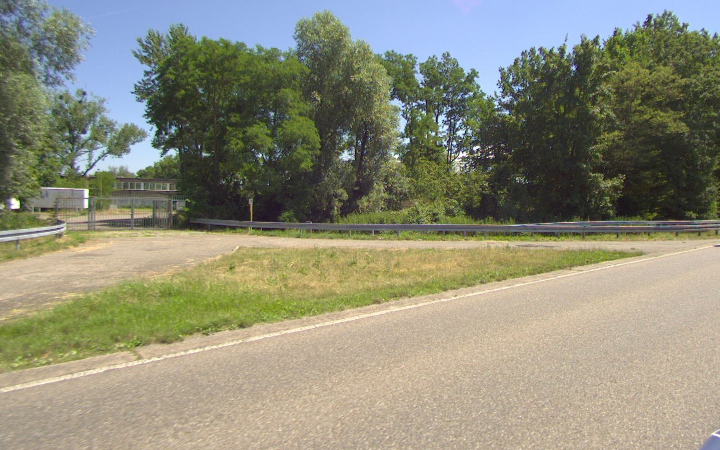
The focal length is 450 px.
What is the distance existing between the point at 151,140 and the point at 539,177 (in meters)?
38.9

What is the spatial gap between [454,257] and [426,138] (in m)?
49.5

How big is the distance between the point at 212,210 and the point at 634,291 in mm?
28253

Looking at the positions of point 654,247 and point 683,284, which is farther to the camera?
point 654,247

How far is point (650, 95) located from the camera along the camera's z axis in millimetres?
29098

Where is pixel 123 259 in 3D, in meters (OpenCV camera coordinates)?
(-6.85, 0.95, 13.15)

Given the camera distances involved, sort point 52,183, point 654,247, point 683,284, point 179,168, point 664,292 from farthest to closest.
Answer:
1. point 52,183
2. point 179,168
3. point 654,247
4. point 683,284
5. point 664,292

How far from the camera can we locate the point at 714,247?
1658 cm

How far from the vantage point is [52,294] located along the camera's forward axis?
7.85 meters

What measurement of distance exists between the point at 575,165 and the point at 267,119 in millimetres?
19413

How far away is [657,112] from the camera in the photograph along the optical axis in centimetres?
2587

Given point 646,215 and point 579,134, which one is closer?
point 579,134

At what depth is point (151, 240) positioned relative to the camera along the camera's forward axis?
20.2m

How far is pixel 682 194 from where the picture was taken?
2799 centimetres

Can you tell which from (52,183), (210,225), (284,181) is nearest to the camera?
(210,225)

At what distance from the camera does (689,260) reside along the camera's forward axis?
41.1 feet

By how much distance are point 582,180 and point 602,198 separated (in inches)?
53.8

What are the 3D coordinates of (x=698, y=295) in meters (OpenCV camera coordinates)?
(5.69, 1.14, 7.57)

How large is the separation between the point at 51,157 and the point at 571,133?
82.2m

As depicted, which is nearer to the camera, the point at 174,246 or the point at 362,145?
the point at 174,246

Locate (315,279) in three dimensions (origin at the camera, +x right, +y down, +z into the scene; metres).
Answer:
(-0.87, 1.01, 8.78)

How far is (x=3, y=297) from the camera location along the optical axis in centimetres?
784

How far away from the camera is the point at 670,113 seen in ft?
82.7
